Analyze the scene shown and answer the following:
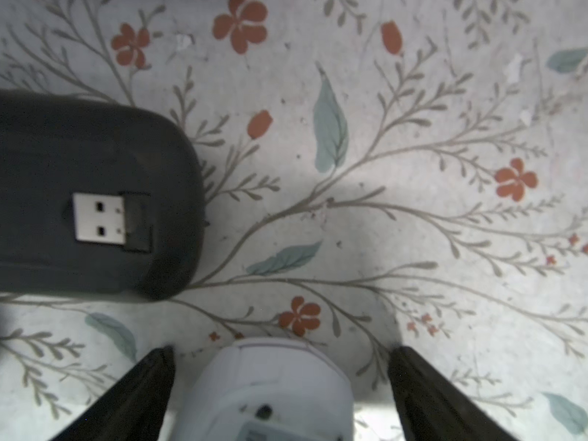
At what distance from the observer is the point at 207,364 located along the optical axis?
0.10 meters

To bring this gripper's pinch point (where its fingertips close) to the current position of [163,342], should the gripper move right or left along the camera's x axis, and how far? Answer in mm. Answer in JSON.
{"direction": "left", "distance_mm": 44}

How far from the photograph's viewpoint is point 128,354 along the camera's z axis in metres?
0.09

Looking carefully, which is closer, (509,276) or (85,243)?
(85,243)

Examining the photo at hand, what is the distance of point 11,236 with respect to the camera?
0.06 m

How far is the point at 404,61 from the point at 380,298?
76 mm

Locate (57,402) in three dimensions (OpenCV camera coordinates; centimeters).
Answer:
(-9.6, 6.9, 9.4)

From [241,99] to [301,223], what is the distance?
0.04 metres

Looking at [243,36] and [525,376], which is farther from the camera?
[525,376]

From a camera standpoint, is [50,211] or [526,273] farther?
[526,273]

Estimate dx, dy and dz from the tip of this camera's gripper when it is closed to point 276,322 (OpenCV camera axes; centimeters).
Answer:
(-0.1, -1.4, -0.1)

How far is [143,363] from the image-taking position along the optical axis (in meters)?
0.08

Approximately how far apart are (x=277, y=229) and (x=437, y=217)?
0.06m

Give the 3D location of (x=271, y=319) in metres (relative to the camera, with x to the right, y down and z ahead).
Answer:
(-0.009, 0.035, 0.093)

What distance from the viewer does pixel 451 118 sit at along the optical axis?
0.281 ft

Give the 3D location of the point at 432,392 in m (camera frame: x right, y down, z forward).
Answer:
(0.039, 0.046, 0.073)

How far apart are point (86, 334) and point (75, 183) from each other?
0.07 metres

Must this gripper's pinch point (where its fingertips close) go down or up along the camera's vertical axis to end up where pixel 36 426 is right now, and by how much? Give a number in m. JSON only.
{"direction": "down", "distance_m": 0.029}

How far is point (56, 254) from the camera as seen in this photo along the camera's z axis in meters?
0.06

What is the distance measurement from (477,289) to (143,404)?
0.396ft

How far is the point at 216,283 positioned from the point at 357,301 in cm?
5.3

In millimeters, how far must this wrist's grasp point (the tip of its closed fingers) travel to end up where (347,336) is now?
28

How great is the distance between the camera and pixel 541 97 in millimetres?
86

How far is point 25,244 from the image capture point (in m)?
0.06

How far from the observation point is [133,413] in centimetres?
6.9
